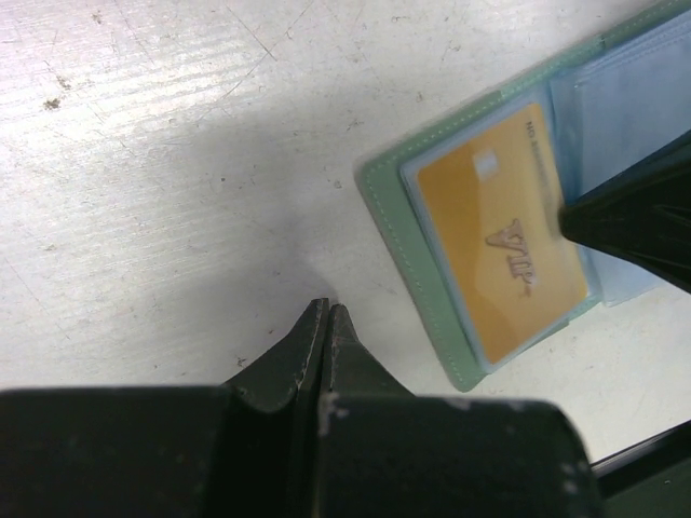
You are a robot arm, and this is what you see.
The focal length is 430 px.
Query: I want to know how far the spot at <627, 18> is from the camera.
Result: Looks like 15.3 cm.
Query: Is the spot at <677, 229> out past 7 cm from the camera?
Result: yes
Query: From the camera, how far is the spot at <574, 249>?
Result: Around 16.9 cm.
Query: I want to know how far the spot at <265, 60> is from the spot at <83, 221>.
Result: Best guess: 7.1 cm.
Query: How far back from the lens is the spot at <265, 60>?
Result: Roughly 12.5 cm.
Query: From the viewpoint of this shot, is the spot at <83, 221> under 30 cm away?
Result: yes
